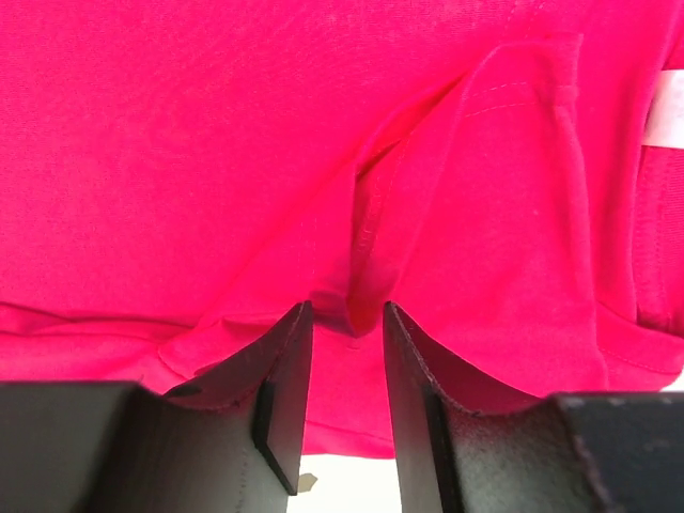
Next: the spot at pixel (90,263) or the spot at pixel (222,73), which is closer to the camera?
the spot at pixel (222,73)
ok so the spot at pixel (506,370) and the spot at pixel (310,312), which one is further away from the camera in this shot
the spot at pixel (506,370)
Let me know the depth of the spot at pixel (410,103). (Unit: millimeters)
145 mm
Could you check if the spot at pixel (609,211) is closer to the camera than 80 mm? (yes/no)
no
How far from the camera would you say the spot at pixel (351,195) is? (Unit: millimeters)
154 mm
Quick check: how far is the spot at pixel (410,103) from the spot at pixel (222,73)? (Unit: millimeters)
64 mm
